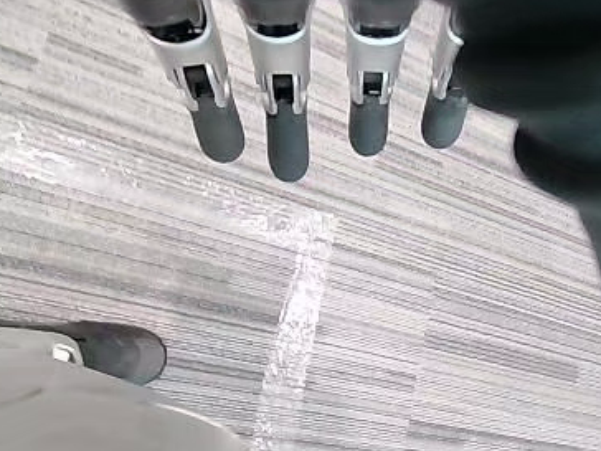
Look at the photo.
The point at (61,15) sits 54.5 cm from the camera.
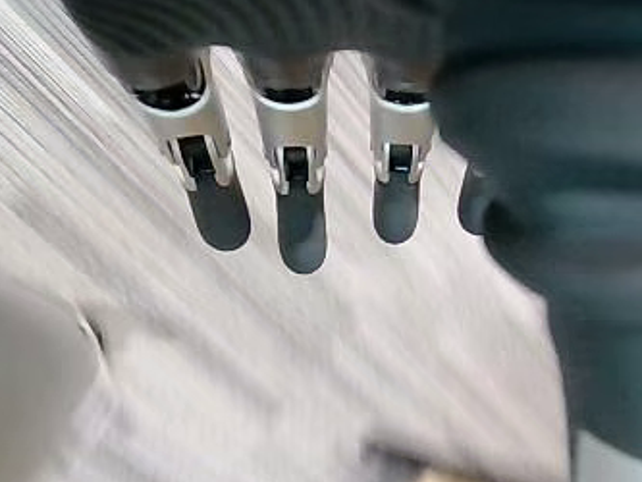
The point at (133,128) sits 57.2 cm from the camera.
